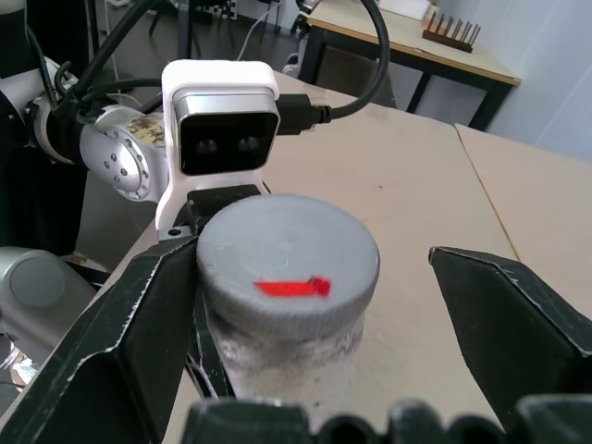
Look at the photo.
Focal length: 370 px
What distance separates the grey lid at (286, 259) from pixel (50, 300)? Report lengths in millimetres. Leave out the unit.
418
Find the depth of the grey lid at (286, 259). Report lengths in millimetres. Leave out the unit.
95
What is the direct line distance between pixel (205, 189) and pixel (486, 294)? Report lengths in millimetres. Leave out the unit.
140
Depth estimate for pixel (116, 84), please. Report lengths in millimetres. Leave out the unit.
259
Which is closest to the camera between pixel (50, 300) and pixel (205, 189)?
pixel (205, 189)
Relative to the camera, is pixel (143, 287) nearer than pixel (230, 172)?
yes
